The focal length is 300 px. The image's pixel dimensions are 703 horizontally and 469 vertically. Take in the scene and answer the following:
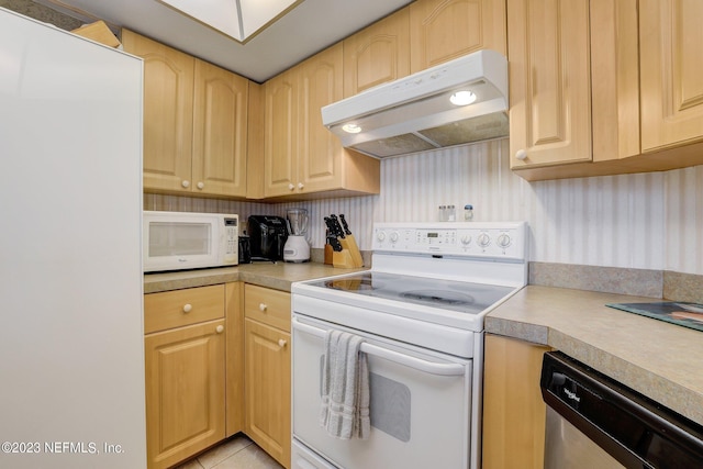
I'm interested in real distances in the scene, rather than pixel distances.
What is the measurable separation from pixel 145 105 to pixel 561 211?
201 cm

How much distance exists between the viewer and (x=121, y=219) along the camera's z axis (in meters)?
1.10

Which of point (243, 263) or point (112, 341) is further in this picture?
point (243, 263)

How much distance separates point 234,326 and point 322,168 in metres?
0.95

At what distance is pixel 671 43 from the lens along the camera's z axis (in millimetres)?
735

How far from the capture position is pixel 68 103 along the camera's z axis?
99 centimetres

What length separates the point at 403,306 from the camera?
917 millimetres

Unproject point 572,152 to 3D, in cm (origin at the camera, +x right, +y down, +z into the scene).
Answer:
(69, -26, 94)

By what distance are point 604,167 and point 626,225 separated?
0.86 ft

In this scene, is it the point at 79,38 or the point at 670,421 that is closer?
the point at 670,421

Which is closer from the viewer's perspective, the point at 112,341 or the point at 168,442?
the point at 112,341

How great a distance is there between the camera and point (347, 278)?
4.74ft

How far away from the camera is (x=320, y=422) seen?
1096 millimetres

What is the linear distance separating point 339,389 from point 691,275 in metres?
1.18

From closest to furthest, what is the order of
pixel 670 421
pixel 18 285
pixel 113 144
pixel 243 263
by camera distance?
pixel 670 421 → pixel 18 285 → pixel 113 144 → pixel 243 263

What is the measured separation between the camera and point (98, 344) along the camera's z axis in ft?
3.47

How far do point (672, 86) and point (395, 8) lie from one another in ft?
3.55

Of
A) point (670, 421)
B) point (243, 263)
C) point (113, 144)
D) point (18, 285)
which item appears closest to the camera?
point (670, 421)

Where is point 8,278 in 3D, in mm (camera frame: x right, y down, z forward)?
(-1004, 129, 887)

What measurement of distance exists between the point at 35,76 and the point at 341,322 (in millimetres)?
1218

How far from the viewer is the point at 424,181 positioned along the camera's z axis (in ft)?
5.28

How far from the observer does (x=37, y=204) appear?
0.93 meters

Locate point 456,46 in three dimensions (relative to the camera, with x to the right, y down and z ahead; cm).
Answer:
(41, -74, 119)
